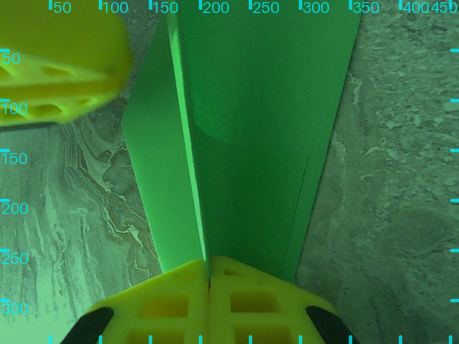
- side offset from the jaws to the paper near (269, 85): Right: 0.021 m.
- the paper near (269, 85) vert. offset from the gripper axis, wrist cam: Up: 0.049 m.
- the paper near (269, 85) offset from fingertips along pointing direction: 0.037 m.
